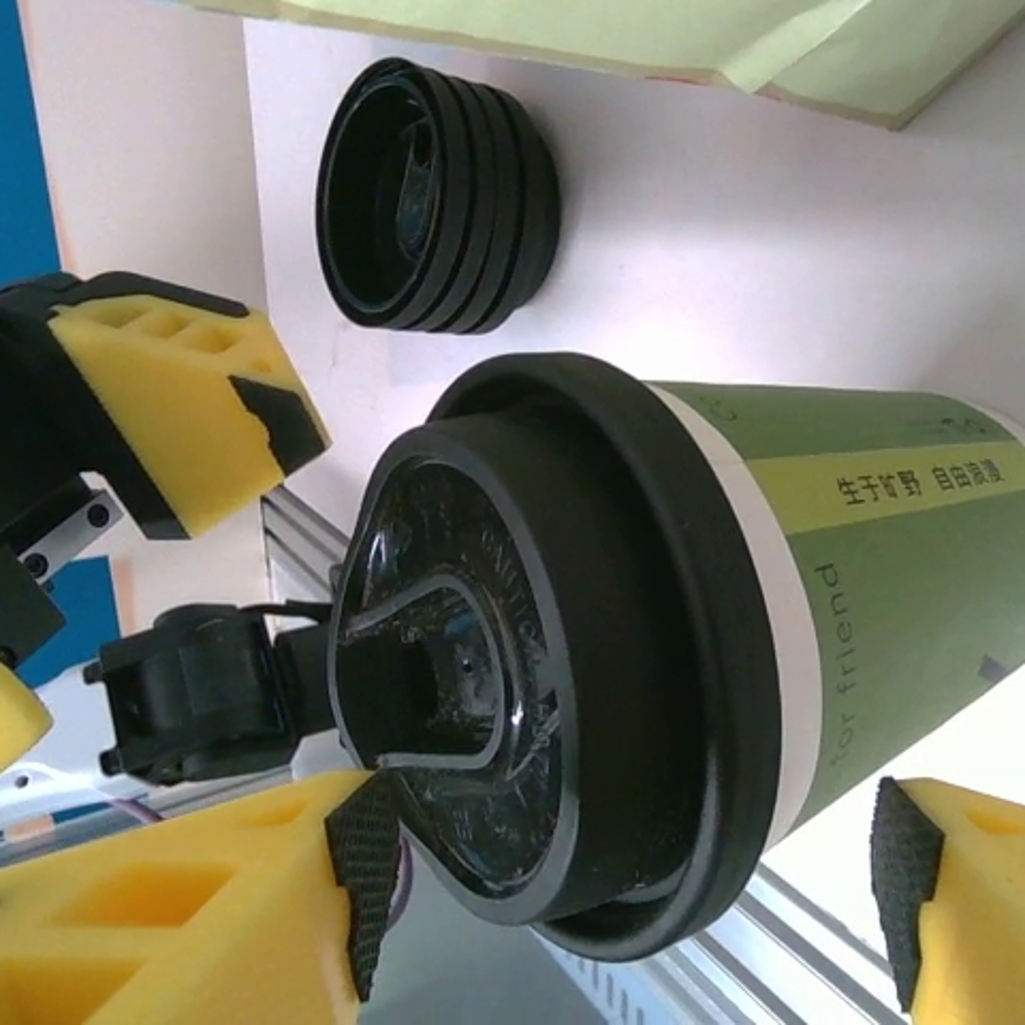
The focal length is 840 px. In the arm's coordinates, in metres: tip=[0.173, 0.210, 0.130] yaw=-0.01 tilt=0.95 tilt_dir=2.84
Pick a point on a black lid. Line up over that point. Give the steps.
Black lid: pixel (554, 660)
Going straight down, the gripper lands at: (686, 791)
Gap right in the picture ≈ -0.009 m
Gap up in the picture ≈ 0.016 m
Picture right, in the arm's axes = (cos(yaw), sin(yaw)) = (cos(-0.01), sin(-0.01)) = (1.000, -0.010)
Picture up, in the arm's axes = (-sin(yaw), cos(yaw)) = (0.010, 1.000)
Move = gap right × picture right + gap up × picture up = -0.009 × (1.000, -0.010) + 0.016 × (0.010, 1.000) = (-0.009, 0.016) m
Goal = tip + move = (0.173, 0.210) + (-0.009, 0.016) = (0.164, 0.226) m
Distance to move = √((-0.009)² + 0.016²) = 0.018 m
Lined up before the move (within 0.02 m)? 0.018 < 0.02, so yes
